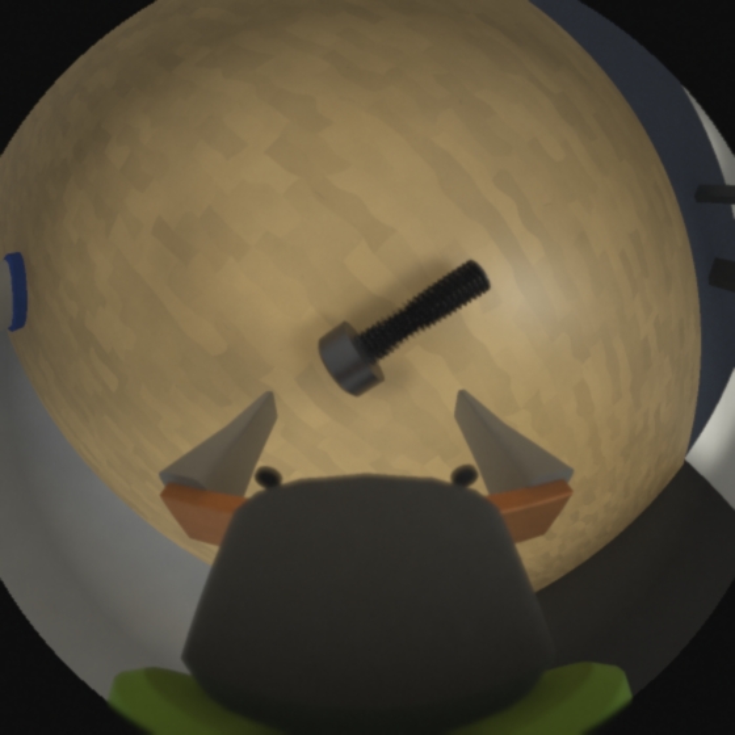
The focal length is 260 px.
camera to the point at (416, 213) longer than camera to the point at (637, 382)? Answer yes or no.
No.
Which one is less deep in the scene, the point at (298, 319) or the point at (112, 437)?
point at (298, 319)
Is the point at (635, 297) set back farther from the camera than the point at (574, 171)? Answer yes or no.
Yes.
Depth reading at the bolt located at (395, 330) in metres? Number only.
0.10
i need the depth for the point at (278, 143)
Give it in metres. Number only.
0.09
